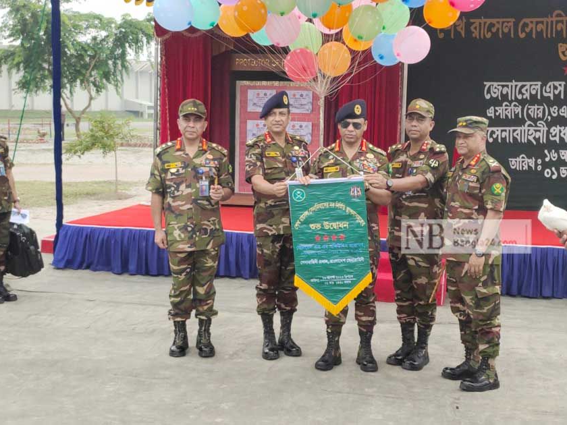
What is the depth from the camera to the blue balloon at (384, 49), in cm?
652.0
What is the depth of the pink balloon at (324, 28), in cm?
670.3
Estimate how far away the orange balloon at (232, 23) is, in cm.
613.3
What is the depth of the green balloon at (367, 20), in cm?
601.6
